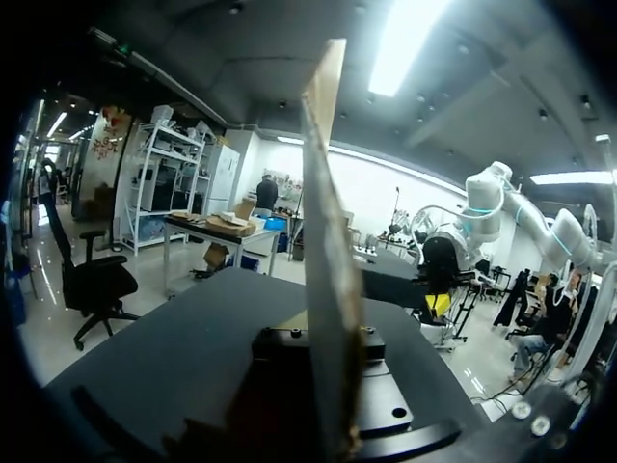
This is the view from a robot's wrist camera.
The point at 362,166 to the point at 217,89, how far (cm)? roughly 369.7 centimetres
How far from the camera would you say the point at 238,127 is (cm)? roughly 394.9 centimetres
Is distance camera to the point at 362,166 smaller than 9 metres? yes
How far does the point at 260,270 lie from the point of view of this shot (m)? roughly 2.824 metres
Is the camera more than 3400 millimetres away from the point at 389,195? yes
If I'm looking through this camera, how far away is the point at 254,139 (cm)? roughly 417.9 centimetres
